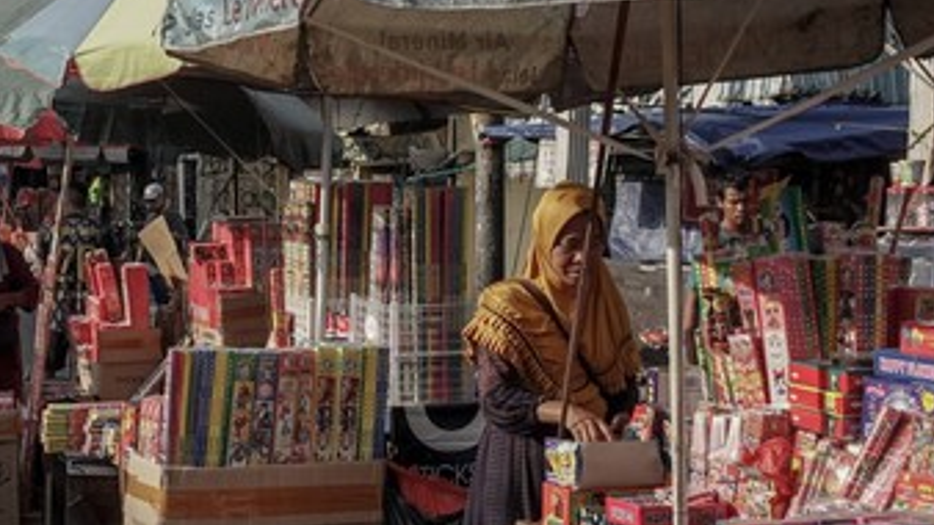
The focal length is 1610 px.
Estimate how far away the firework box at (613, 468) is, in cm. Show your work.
Edge pixels: (544, 467), (667, 465)
True size ≈ 32.7 cm
Size in the image = √((667 - 544)² + (467 - 465)²) = 123 px
Distance from the camera = focal length · true size / size in the image = 1610 · 32.7 / 123 = 428.0 cm
